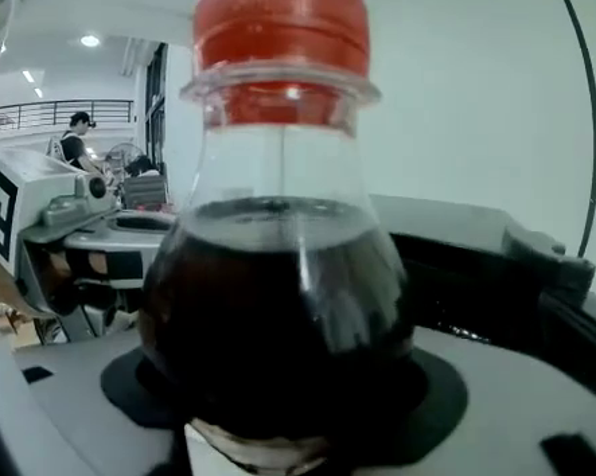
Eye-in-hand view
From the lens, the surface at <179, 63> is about 71.7 inches away.
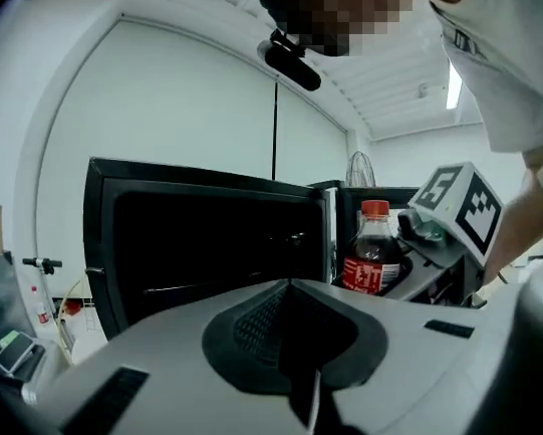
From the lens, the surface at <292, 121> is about 58.8 inches away.
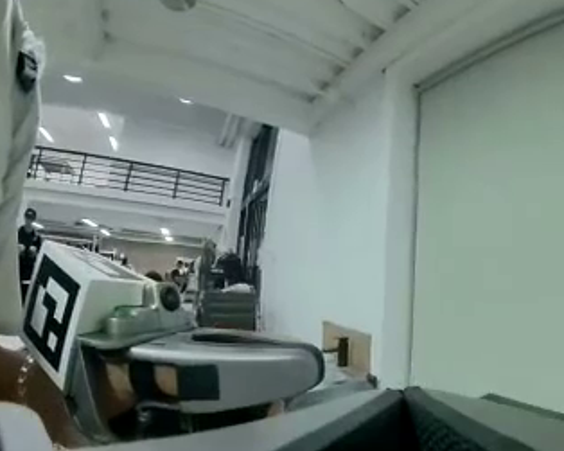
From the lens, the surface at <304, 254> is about 91.6 inches away.
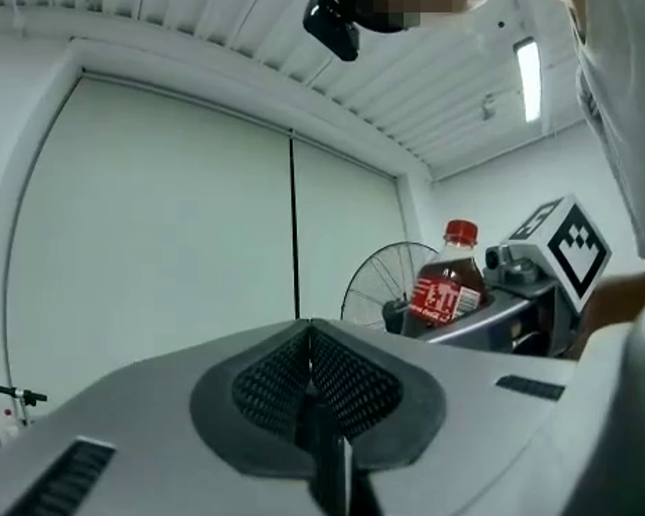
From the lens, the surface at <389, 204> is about 97.1 inches away.
